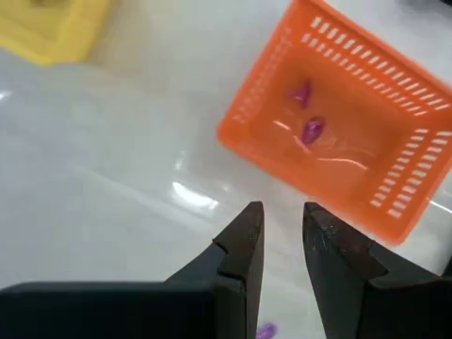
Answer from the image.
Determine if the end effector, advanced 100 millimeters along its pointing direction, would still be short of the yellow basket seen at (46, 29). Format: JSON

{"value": true}

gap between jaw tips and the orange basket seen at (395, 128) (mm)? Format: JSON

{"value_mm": 196}

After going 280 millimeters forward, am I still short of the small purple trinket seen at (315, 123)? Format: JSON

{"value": false}

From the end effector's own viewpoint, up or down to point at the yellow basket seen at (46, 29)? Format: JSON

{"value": "up"}

